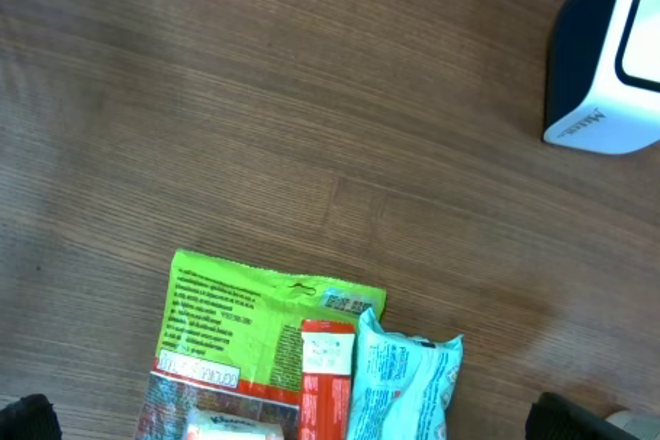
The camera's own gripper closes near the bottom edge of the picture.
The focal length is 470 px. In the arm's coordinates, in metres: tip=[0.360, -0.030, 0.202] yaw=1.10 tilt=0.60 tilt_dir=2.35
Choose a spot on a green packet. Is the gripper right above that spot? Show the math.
Green packet: at (238, 305)
Going straight down, the gripper lands at: (224, 344)
Error right in the picture: about 0.008 m
Error up in the picture: about 0.023 m
Picture right, in the arm's axes = (cos(yaw), sin(yaw)) = (cos(1.10), sin(1.10)) = (0.454, 0.891)
Picture up, in the arm's axes = (-sin(yaw), cos(yaw)) = (-0.891, 0.454)
Move = error right * picture right + error up * picture up = 0.008 * (0.454, 0.891) + 0.023 * (-0.891, 0.454) = (-0.017, 0.018) m
Target = tip + move = (0.360, -0.030) + (-0.017, 0.018) = (0.343, -0.012) m
Length of the move = sqrt((-0.017)^2 + 0.018^2) = 0.025 m
Lined up (within 0.02 m)? 0.025 >= 0.02, so no
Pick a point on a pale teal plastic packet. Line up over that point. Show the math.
Pale teal plastic packet: at (405, 366)
Going straight down, the gripper lands at: (224, 344)
Error right in the picture: about 0.110 m
Error up in the picture: about -0.013 m
Picture right, in the arm's axes = (cos(yaw), sin(yaw)) = (cos(1.10), sin(1.10)) = (0.454, 0.891)
Picture up, in the arm's axes = (-sin(yaw), cos(yaw)) = (-0.891, 0.454)
Move = error right * picture right + error up * picture up = 0.110 * (0.454, 0.891) + (-0.013) * (-0.891, 0.454) = (0.062, 0.092) m
Target = tip + move = (0.360, -0.030) + (0.062, 0.092) = (0.422, 0.062) m
Length of the move = sqrt(0.062^2 + 0.092^2) = 0.111 m
Lined up before moving (within 0.02 m)? 0.111 >= 0.02, so no
